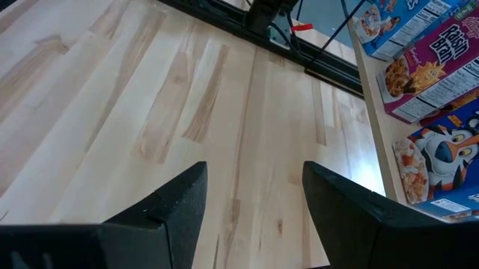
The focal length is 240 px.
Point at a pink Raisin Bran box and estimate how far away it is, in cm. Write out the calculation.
Pixel: (431, 75)
Edge pixels: (419, 40), (461, 96)
Size in the image = √((461 - 419)² + (96 - 40)²) = 70 px
Physical size ≈ 8.3 cm
Depth = focal length · physical size / size in the image = 240 · 8.3 / 70 = 28.5 cm
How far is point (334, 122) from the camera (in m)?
0.50
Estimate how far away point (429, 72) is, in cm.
26.6
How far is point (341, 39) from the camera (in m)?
0.70
